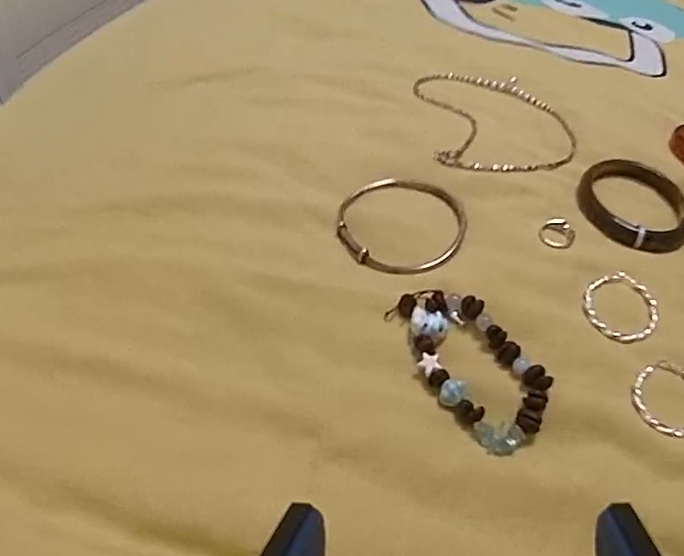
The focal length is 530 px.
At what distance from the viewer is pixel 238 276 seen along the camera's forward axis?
10.48 inches

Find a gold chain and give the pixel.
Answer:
[495, 131]

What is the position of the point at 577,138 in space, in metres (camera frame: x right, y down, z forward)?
(0.155, -0.101, 0.332)

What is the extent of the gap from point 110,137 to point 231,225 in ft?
0.600

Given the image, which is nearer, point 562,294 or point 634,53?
point 562,294

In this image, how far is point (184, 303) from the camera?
25.7 cm

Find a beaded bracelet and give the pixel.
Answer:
[479, 373]

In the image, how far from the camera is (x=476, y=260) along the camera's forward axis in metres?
0.262

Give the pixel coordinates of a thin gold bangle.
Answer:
(401, 222)

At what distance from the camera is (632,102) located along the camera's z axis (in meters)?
0.370

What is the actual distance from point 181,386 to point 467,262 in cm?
15.0

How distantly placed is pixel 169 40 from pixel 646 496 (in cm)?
59.0

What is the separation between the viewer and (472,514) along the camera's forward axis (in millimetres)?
178

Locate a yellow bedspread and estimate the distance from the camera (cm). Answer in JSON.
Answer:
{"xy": [123, 326], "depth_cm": 25.2}

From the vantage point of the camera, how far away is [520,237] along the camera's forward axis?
0.891 ft

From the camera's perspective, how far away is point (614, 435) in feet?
0.633

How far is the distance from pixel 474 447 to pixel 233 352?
0.113m

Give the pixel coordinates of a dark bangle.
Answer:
(633,207)

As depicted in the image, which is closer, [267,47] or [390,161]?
[390,161]

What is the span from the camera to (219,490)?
191 mm

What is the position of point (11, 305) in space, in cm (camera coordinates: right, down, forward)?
(-20.3, 0.6, 27.8)

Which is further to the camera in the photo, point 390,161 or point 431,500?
point 390,161
